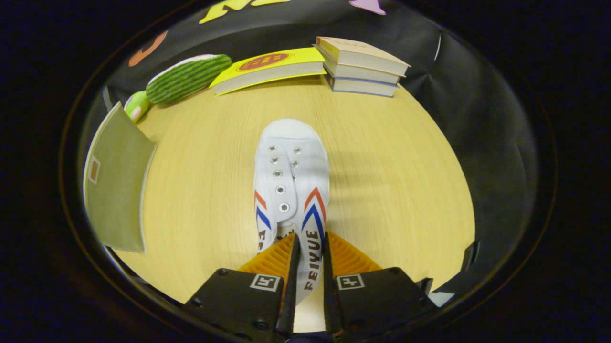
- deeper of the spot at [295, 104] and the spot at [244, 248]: the spot at [295, 104]
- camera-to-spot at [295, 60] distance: 0.238 metres
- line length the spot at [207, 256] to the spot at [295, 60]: 0.424 metres
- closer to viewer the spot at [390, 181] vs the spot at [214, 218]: the spot at [214, 218]
